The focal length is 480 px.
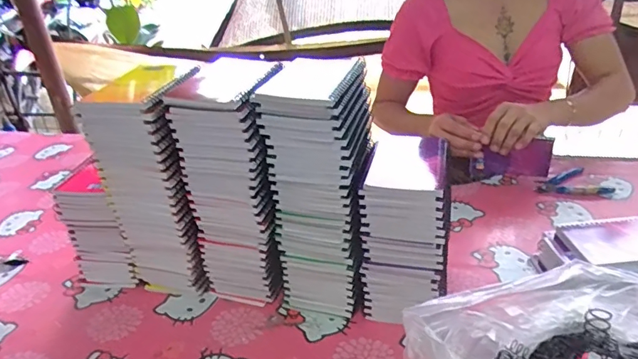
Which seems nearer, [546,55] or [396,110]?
[546,55]

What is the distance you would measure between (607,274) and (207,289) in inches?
18.26

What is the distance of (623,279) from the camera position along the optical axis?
0.44m

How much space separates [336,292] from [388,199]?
0.474ft

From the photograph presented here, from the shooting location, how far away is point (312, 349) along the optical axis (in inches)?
21.68

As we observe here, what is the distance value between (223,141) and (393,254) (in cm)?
22.6

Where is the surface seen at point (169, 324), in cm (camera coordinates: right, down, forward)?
(-18.8, 18.2, 60.2)

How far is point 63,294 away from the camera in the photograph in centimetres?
67.0

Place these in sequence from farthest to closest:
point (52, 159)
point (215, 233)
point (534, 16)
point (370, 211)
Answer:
point (52, 159) > point (534, 16) > point (215, 233) > point (370, 211)

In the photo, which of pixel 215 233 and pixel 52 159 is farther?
pixel 52 159

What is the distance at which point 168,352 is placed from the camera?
56.3cm

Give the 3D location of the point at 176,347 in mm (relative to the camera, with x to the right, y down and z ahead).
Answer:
(-170, 200, 570)

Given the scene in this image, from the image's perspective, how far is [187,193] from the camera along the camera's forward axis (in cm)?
55.0

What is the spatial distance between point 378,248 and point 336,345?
0.407 feet

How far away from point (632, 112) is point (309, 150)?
1.28 m

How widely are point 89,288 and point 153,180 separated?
9.99 inches

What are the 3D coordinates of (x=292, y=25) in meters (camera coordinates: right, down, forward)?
(-0.087, -0.501, 1.557)

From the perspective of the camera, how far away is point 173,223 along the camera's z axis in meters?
0.56

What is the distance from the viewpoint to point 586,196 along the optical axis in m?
0.79

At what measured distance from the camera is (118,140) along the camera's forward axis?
1.672 feet

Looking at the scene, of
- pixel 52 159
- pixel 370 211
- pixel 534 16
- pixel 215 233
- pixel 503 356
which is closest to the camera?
pixel 503 356

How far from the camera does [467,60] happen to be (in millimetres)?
983

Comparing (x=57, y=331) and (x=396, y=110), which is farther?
(x=396, y=110)
